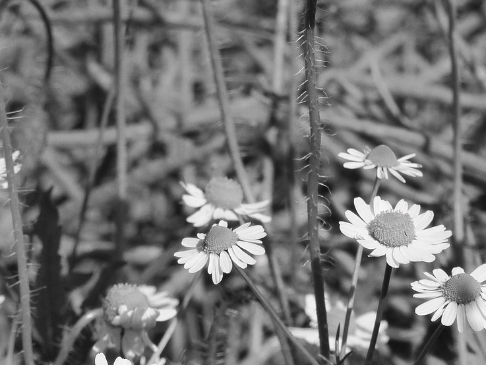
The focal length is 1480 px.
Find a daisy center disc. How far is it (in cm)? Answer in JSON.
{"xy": [392, 229], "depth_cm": 31.9}
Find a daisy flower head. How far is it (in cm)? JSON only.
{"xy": [395, 231], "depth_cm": 31.8}
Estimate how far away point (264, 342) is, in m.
0.439
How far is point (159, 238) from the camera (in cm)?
46.3
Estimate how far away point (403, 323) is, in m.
0.444
